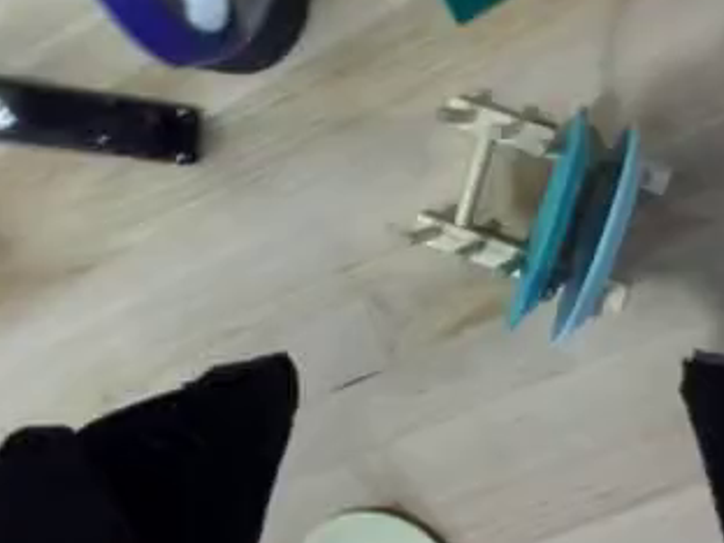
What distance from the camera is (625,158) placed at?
35.8cm

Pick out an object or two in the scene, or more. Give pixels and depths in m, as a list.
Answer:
- rack (486, 184): 0.481 m

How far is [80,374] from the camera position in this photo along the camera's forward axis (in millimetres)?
595

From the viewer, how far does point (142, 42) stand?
1.404 ft

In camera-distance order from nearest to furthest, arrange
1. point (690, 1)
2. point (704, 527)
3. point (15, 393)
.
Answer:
point (690, 1), point (704, 527), point (15, 393)

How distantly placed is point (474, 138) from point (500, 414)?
0.533ft

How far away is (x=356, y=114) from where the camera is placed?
1.654 feet

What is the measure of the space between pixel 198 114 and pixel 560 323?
26.7 cm

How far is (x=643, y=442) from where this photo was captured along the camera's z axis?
18.44 inches

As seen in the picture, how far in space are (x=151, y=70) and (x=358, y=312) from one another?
0.634 feet

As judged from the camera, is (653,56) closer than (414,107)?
Yes

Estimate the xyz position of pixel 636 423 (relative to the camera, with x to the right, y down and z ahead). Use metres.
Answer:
(0.157, 0.087, 0.468)

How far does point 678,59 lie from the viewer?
436 mm

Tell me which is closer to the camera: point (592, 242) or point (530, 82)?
point (592, 242)

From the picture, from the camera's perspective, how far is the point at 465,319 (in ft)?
1.629

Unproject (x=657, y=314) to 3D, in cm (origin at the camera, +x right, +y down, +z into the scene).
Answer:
(16.5, 2.4, 45.7)

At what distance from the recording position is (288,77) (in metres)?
0.515

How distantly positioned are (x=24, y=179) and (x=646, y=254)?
1.305 feet
